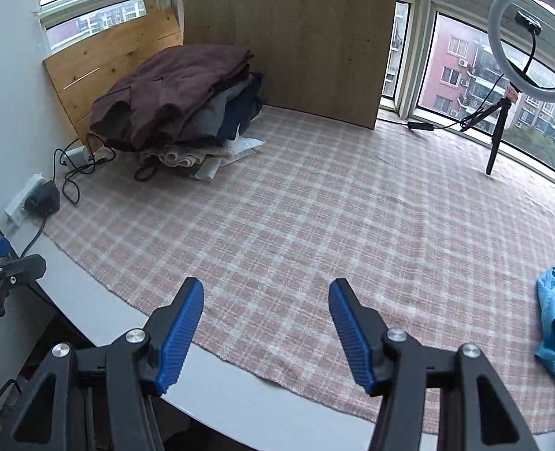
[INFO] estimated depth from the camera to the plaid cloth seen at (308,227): 16 inches.
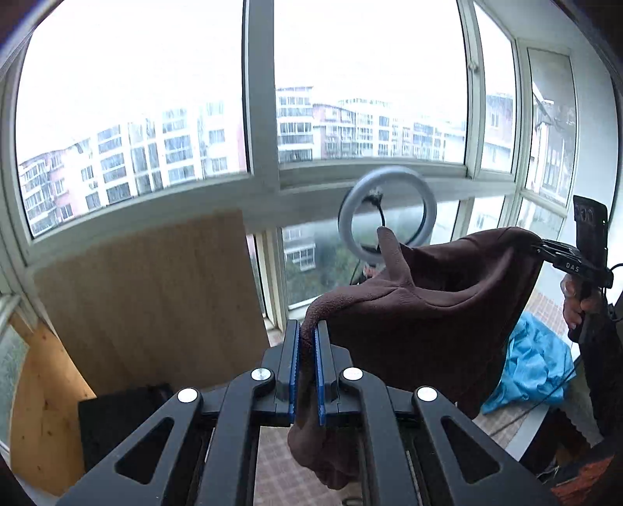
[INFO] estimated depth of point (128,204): 13 inches.
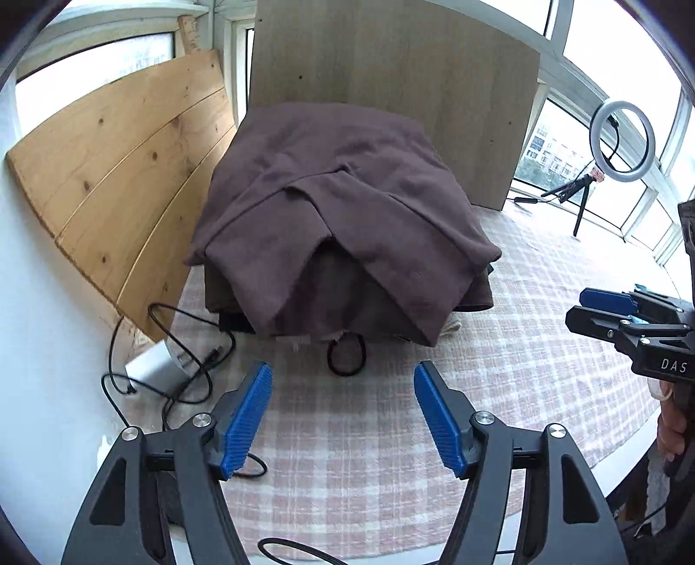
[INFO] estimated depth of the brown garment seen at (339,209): 7 inches.
